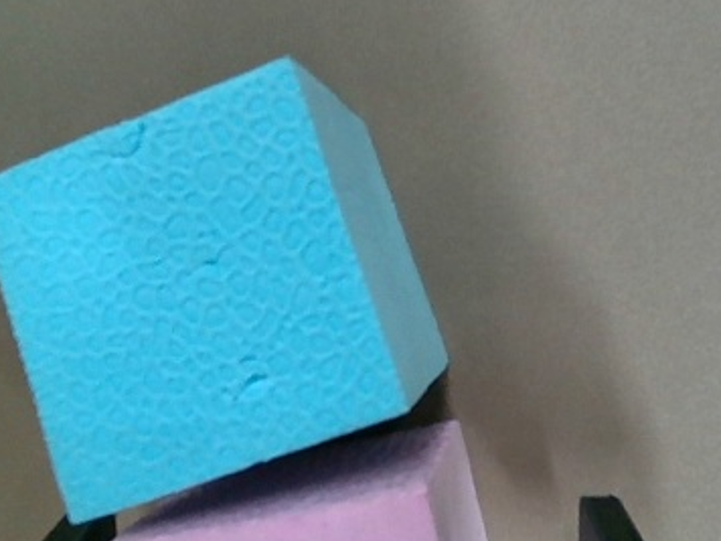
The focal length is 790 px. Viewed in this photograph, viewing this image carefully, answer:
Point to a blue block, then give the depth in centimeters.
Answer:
[205,315], 12.7 centimeters

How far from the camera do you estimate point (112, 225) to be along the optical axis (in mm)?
131

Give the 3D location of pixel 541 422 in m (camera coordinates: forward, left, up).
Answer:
(0.173, -0.040, -0.033)

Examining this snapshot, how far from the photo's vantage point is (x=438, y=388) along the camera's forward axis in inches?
7.03

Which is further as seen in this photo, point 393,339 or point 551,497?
point 551,497

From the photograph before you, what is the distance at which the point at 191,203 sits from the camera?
5.05 inches

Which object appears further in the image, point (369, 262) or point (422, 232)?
point (422, 232)

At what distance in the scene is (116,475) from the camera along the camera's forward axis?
130 millimetres

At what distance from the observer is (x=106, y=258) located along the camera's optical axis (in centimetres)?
13.1

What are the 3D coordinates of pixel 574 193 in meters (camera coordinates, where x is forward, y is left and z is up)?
(0.171, -0.047, 0.017)

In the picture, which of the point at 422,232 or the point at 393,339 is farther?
the point at 422,232

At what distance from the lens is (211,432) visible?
0.127 metres

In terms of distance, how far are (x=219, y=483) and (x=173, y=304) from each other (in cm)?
4.9

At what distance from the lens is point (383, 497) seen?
12.4 centimetres

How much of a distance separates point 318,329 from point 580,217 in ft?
0.247

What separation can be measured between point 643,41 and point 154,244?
112 millimetres

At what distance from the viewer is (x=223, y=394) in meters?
0.126

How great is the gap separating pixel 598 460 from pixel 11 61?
0.175 m
